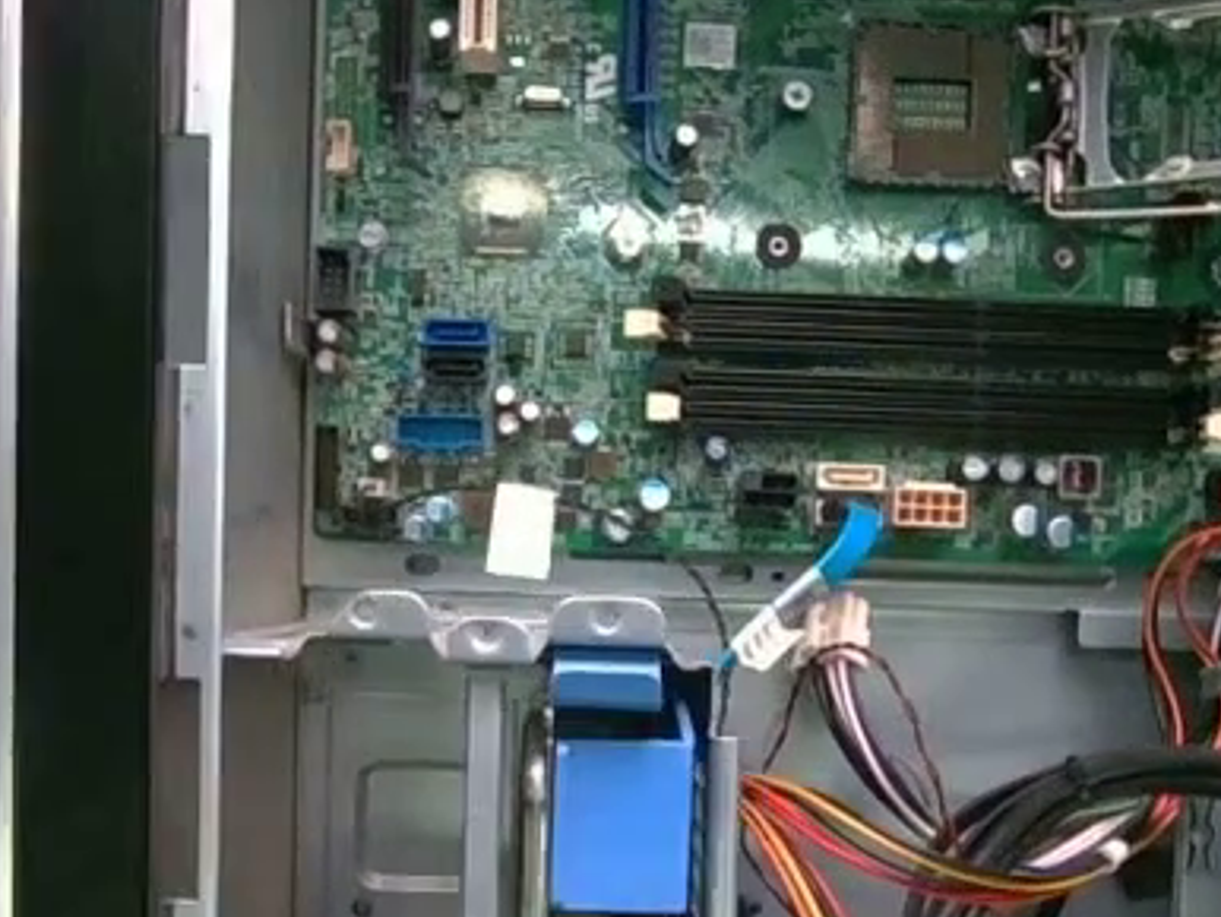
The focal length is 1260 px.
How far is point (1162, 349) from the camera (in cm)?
32.5
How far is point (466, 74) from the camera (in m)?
0.325
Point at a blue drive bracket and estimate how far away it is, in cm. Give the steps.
Position in the image: (621, 842)
Endpoints: (624, 652), (624, 912)
Apparent span = 912 - 652 = 260 px
True span ≈ 4.0 cm
Depth = focal length * true span / apparent span = 1260 * 4.0 / 260 = 19.4 cm
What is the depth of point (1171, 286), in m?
0.329
